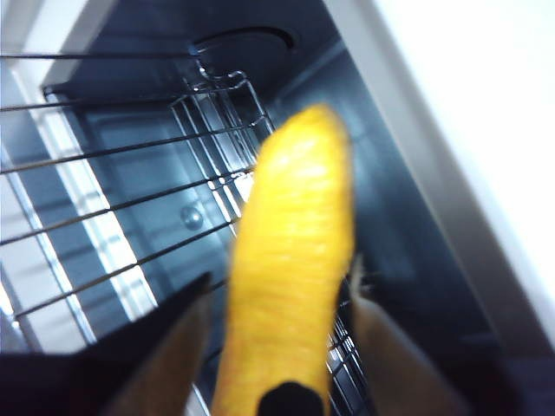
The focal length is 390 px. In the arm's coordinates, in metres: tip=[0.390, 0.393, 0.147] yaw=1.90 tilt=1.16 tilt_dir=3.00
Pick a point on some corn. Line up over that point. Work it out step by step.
Corn: at (290, 287)
Where the gripper would land: (284, 282)
Offset right in the picture: about -0.010 m
Offset up in the picture: about -0.008 m
Picture right, in the arm's axes = (cos(yaw), sin(yaw)) = (cos(1.90), sin(1.90)) = (-0.323, 0.946)
Picture up, in the arm's axes = (-sin(yaw), cos(yaw)) = (-0.946, -0.323)
Move = offset right * picture right + offset up * picture up = -0.010 * (-0.323, 0.946) + (-0.008) * (-0.946, -0.323) = (0.011, -0.007) m
Goal = tip + move = (0.390, 0.393) + (0.011, -0.007) = (0.401, 0.386) m
Length of the move = sqrt(0.011^2 + (-0.007)^2) = 0.013 m
Already lined up (within 0.02 m)? 0.013 < 0.02, so yes
